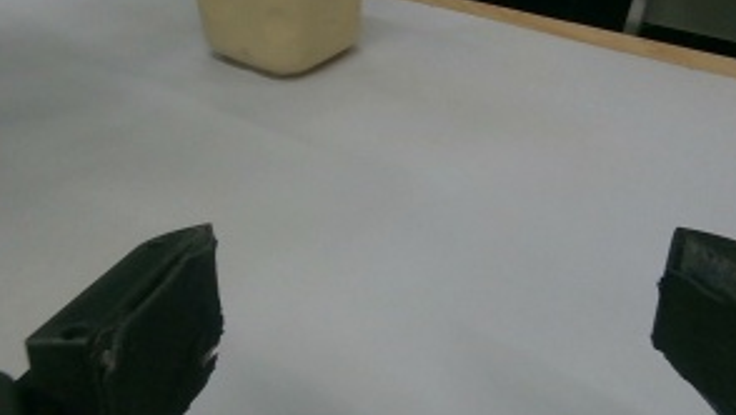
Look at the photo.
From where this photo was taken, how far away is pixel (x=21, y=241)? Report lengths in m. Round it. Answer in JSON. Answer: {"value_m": 0.22}
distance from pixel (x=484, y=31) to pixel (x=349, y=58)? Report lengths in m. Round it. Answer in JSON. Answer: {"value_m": 0.11}
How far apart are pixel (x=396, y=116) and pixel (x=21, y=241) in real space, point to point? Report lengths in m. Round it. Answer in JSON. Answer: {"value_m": 0.19}
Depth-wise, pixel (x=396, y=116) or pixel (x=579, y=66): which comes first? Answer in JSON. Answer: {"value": "pixel (x=396, y=116)"}
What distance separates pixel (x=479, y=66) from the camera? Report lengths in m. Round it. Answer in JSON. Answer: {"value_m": 0.36}
